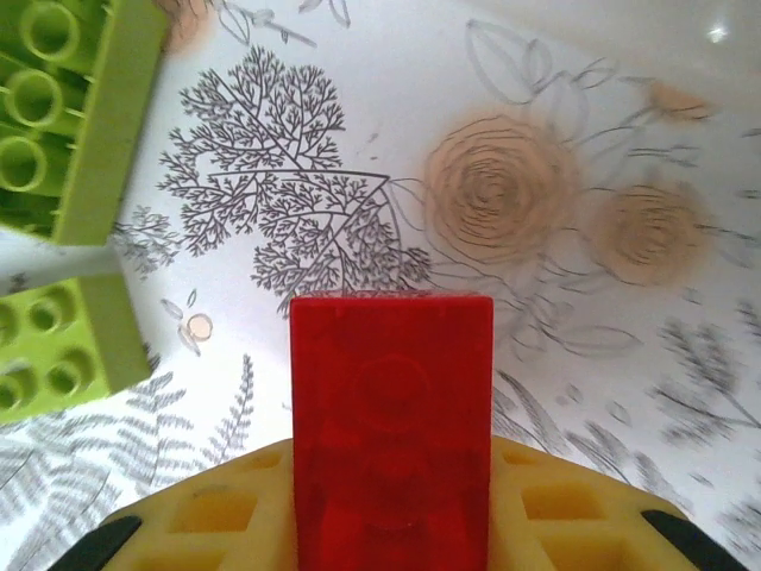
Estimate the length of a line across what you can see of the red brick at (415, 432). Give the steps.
True span ≈ 2.8 cm
Endpoints: (293, 432), (490, 432)
Span in the image = 490 − 293 = 197 px
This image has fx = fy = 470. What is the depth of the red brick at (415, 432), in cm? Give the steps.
Depth = focal length × true span ÷ span in the image = 470 × 2.8 ÷ 197 = 6.7 cm
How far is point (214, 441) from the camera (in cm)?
13.5
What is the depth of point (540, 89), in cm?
12.2
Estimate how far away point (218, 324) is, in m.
0.132
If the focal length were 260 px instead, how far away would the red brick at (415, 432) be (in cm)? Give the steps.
Depth = focal length × true span ÷ span in the image = 260 × 2.8 ÷ 197 = 3.7 cm
